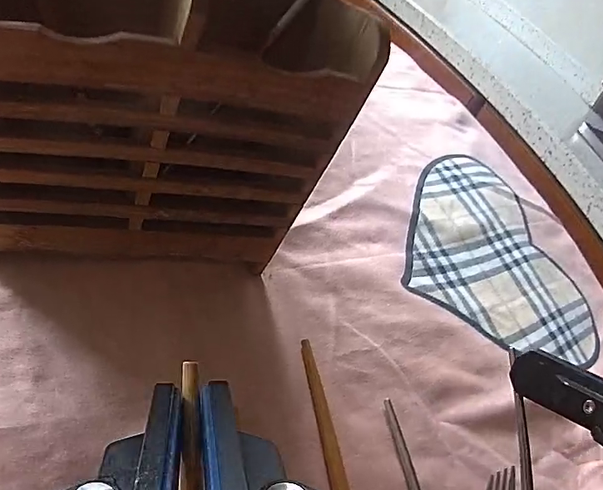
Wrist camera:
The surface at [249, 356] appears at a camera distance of 22.5cm.
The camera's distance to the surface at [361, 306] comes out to 27.6cm.
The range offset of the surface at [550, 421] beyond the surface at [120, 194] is 8.7cm.
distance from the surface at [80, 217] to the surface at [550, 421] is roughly 29.3cm
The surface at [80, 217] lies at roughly 20.0cm from the camera.
